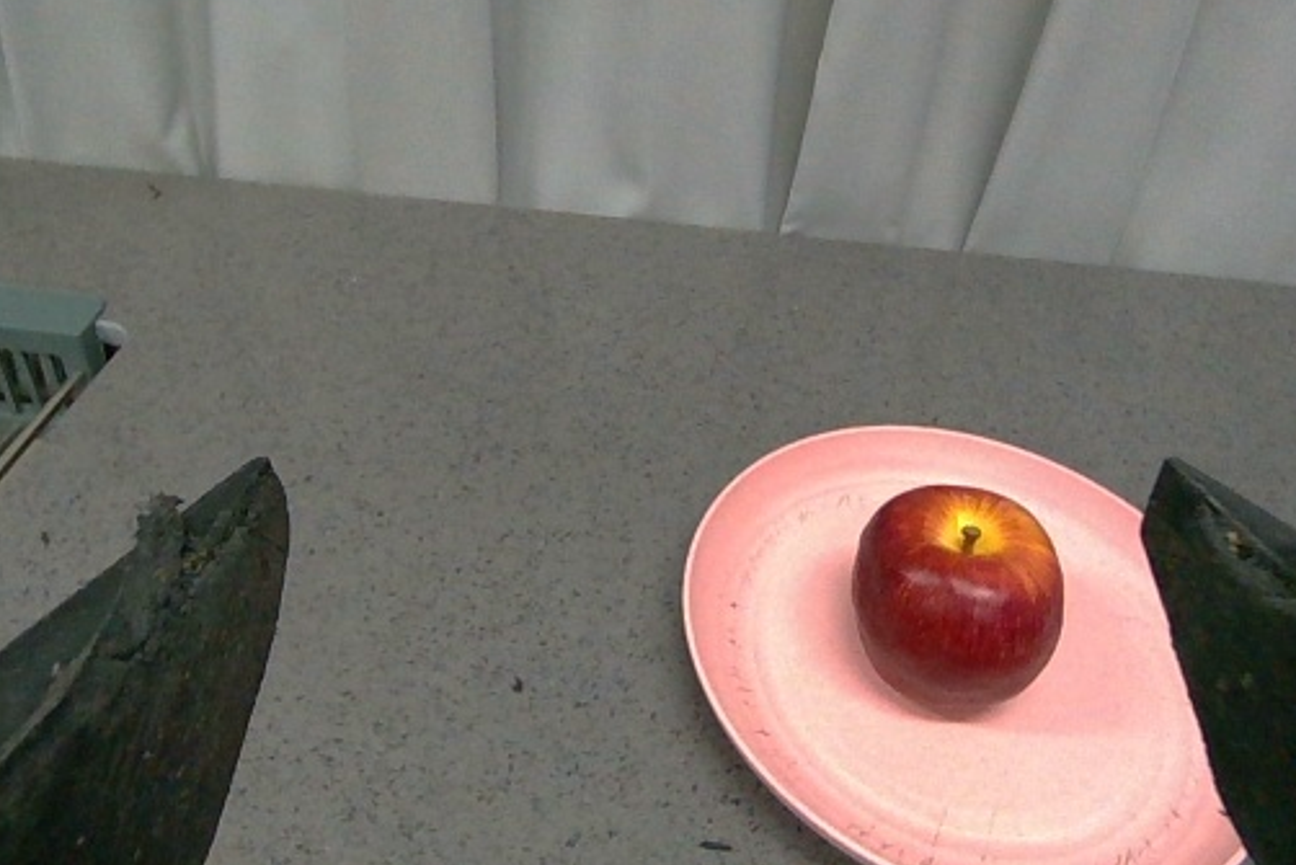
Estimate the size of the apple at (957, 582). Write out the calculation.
Real span: about 8.2 cm
Edge pixels: (957, 486), (957, 711)
Span in the image = 711 - 486 = 225 px
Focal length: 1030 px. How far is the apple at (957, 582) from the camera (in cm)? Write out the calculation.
Distance = focal length * real span / span in the image = 1030 * 8.2 / 225 = 37.5 cm
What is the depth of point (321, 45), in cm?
69.4
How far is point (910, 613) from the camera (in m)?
0.370
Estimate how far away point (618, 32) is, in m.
0.667
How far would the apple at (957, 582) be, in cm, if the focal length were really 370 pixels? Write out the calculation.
Distance = focal length * real span / span in the image = 370 * 8.2 / 225 = 13.5 cm
